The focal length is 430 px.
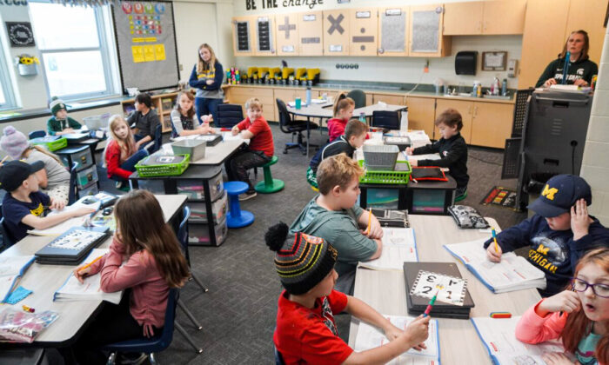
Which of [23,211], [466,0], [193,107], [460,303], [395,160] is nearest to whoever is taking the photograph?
[460,303]

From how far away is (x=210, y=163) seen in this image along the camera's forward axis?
3.86 meters

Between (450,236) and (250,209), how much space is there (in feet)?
9.21

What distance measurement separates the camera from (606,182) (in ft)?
9.32

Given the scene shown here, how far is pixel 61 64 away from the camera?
273 inches

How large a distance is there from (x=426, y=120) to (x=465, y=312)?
18.5 ft

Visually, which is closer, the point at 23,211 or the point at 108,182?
the point at 23,211

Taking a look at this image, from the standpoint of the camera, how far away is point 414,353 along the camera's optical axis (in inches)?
60.1

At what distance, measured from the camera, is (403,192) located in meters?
3.22

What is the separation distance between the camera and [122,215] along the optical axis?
201cm

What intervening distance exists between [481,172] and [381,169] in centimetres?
314

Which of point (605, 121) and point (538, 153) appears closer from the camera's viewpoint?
point (605, 121)

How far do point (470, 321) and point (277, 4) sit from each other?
7.94m

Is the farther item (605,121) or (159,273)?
(605,121)

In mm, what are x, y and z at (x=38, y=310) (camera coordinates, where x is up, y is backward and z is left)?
(-578, -1920, 1196)

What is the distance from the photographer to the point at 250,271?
3.53 m

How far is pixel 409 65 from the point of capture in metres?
7.43

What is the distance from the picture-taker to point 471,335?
1.61 meters

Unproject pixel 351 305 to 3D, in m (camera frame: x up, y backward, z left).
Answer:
(-0.50, -1.72, -0.19)

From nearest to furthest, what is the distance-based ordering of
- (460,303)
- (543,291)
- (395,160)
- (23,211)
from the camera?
(460,303), (543,291), (23,211), (395,160)

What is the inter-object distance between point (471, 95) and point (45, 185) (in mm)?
5926

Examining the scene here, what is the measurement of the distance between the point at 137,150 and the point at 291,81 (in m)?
4.55

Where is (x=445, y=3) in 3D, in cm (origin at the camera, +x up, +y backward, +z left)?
(278, -659, -217)
